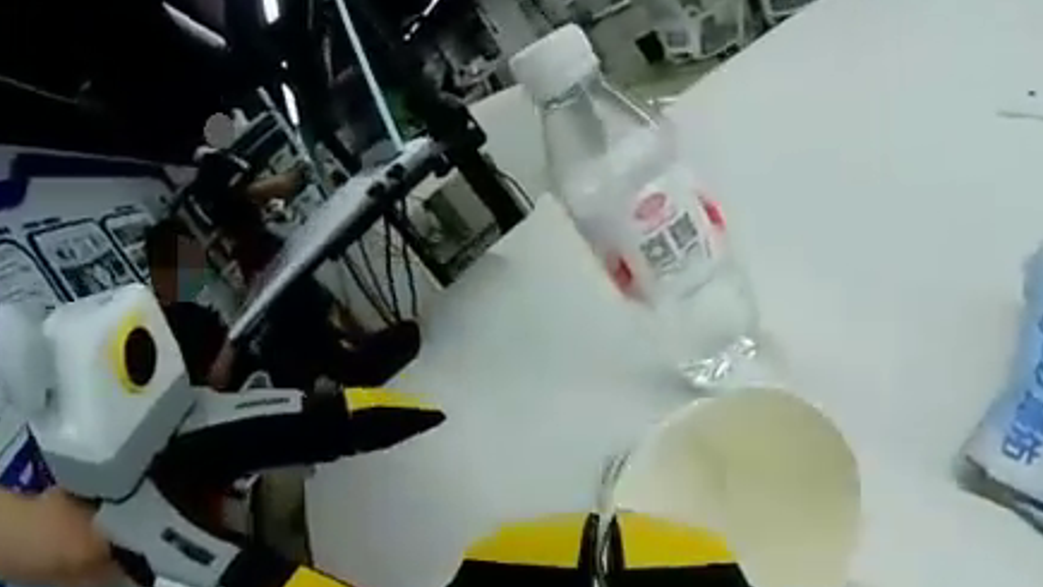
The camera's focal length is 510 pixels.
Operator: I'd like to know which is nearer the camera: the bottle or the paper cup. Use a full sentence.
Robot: Out of the bottle and the paper cup, closest to the camera is the paper cup.
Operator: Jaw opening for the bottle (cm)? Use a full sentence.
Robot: The bottle is approximately 5.0 centimeters in width.
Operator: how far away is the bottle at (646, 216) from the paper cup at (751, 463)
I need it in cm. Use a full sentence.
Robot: A straight line from the paper cup at (751, 463) to the bottle at (646, 216) would be 10.6 centimeters long.
